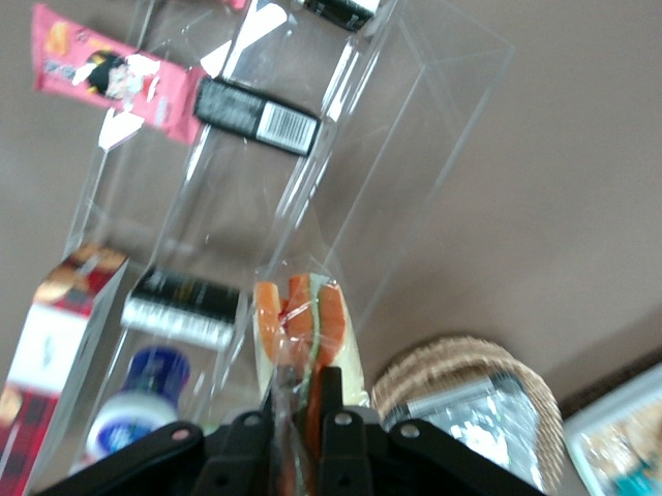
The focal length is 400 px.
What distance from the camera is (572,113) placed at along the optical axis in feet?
1.327

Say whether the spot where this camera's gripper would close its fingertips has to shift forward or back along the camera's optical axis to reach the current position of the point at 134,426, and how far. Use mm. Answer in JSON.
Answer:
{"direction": "forward", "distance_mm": 114}

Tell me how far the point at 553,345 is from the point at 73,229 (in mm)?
567

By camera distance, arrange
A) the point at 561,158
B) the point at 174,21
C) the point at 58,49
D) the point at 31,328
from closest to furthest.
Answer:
1. the point at 58,49
2. the point at 31,328
3. the point at 174,21
4. the point at 561,158

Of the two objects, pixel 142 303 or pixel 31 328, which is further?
pixel 31 328

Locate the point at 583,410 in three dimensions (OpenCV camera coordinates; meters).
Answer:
(0.335, 0.219, 0.532)

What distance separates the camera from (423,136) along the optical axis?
0.395 metres

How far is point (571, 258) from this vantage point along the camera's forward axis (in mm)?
465

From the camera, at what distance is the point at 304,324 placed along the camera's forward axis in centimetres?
18.3

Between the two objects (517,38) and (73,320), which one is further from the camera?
(517,38)

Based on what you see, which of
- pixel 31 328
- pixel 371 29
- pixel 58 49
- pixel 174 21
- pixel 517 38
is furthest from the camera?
pixel 517 38

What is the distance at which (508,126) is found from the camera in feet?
1.319

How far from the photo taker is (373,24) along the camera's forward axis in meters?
0.240

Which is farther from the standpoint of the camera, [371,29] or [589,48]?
[589,48]

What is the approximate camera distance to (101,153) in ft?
1.197

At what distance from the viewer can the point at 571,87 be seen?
1.297 feet

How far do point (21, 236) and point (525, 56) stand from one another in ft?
1.696

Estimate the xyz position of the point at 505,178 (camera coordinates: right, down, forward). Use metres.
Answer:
(0.180, -0.075, 0.421)

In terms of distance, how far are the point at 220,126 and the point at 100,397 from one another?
0.370m

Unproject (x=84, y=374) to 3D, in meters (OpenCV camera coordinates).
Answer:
(-0.241, 0.121, 0.378)

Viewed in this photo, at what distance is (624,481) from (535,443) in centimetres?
19.6

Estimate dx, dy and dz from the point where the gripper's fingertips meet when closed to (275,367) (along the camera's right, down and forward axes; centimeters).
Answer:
(-1.6, -0.3, 1.4)

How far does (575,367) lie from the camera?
0.524m

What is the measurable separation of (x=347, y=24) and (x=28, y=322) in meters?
0.311

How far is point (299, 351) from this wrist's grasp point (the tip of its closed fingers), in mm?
18

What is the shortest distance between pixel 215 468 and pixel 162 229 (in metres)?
0.352

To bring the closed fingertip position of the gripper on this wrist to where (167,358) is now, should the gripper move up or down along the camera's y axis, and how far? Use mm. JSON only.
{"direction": "down", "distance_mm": 38}
